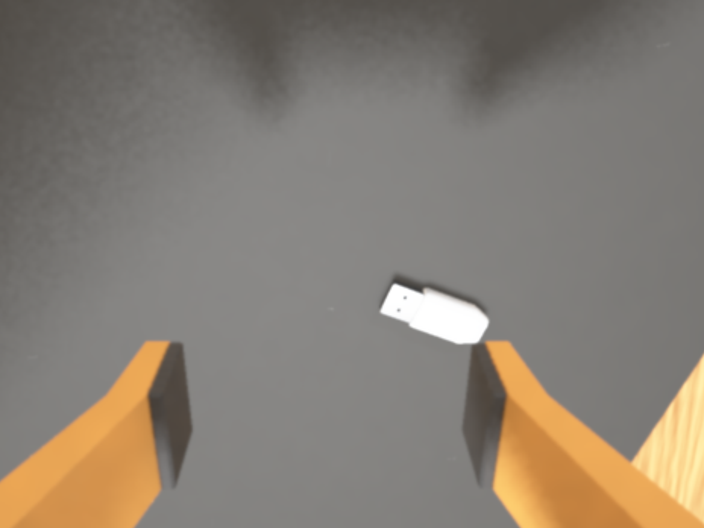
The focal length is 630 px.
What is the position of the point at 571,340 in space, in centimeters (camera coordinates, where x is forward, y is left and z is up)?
(23.6, -8.2, -2.9)

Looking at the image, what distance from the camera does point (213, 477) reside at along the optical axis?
257 millimetres

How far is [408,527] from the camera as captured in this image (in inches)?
10.77

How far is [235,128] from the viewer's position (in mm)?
198

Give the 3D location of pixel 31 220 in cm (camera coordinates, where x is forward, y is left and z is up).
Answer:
(20.7, 10.8, 1.5)

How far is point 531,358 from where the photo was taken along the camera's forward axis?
0.239 meters

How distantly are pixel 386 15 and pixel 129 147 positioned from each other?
9.0cm

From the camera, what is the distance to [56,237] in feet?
0.690

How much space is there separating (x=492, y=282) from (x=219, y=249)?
0.097m

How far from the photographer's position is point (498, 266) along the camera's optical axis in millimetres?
222

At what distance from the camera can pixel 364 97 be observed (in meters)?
0.195

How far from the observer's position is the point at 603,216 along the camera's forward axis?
0.216 m

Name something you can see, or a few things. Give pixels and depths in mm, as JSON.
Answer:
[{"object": "plug", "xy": [434, 313], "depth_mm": 221}]
